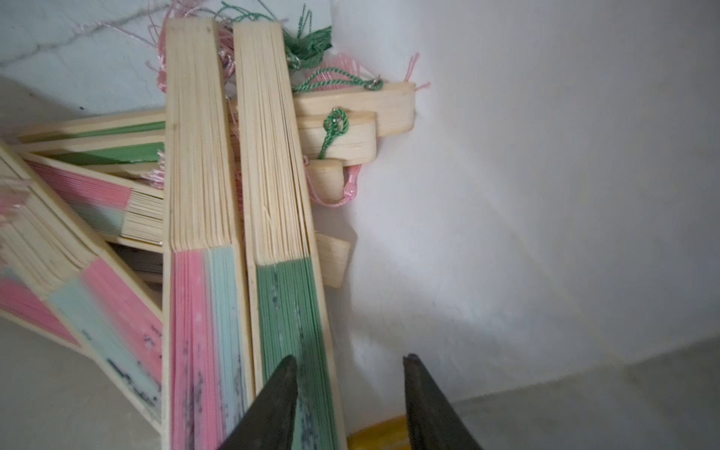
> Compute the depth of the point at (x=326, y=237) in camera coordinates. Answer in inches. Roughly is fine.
5
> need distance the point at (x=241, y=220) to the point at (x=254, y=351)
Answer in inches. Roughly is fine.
2
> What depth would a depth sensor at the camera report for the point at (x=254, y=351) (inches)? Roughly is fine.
4
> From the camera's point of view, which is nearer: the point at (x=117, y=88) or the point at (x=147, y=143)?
point at (x=147, y=143)
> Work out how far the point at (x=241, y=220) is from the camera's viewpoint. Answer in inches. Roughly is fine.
4
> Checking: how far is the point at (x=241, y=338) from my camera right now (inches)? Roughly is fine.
4
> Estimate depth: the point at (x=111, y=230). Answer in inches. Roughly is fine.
5
